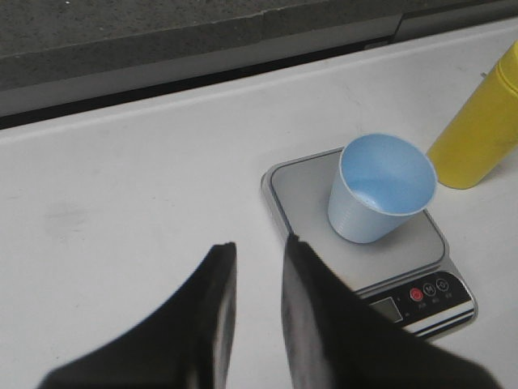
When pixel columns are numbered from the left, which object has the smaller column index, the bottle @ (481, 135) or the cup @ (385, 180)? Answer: the cup
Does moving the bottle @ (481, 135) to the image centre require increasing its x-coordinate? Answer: no
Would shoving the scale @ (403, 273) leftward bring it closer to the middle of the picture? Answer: yes
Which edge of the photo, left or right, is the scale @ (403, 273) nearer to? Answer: right
